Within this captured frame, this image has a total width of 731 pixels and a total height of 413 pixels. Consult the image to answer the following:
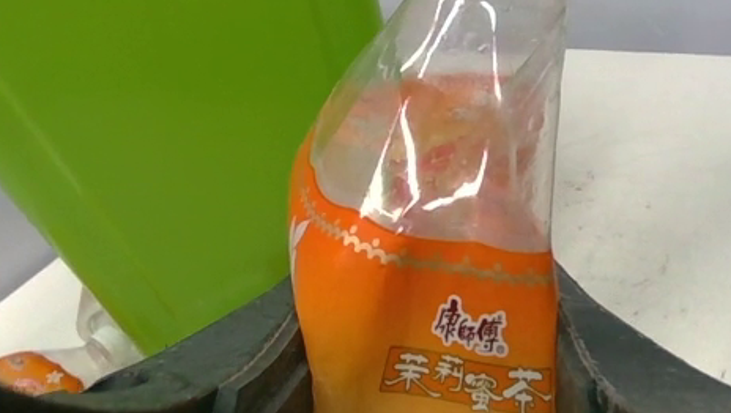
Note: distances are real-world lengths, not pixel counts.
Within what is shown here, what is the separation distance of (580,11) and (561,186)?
1.077 feet

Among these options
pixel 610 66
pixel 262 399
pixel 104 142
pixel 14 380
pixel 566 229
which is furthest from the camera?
pixel 610 66

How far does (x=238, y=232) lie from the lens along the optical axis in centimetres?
47.1

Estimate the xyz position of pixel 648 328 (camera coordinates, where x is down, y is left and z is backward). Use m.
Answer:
(0.085, -0.196, -0.452)

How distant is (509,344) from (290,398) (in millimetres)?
30

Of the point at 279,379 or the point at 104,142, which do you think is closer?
the point at 279,379

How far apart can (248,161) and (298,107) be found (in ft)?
0.154

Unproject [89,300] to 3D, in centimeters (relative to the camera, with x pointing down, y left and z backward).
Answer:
(7.6, 22.2, -59.6)

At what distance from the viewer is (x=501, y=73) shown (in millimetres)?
99

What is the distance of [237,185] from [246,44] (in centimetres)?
9.4

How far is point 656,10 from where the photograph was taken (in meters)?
0.759

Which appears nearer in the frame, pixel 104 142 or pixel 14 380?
pixel 104 142

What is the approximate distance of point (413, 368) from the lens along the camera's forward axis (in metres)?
0.094

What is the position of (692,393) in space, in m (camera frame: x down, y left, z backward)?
(0.019, -0.034, -0.067)

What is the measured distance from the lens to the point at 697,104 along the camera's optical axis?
63.6 cm

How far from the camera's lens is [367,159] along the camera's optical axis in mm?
100

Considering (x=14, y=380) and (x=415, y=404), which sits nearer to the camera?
(x=415, y=404)

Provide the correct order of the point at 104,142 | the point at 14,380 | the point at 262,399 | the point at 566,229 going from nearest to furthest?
the point at 262,399 < the point at 104,142 < the point at 14,380 < the point at 566,229

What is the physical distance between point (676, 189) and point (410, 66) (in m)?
0.519

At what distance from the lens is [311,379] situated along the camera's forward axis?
101 millimetres

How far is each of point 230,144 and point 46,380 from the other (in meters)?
0.220

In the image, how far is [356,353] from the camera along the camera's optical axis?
9.5 centimetres

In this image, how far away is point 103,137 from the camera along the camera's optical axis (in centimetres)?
41.0
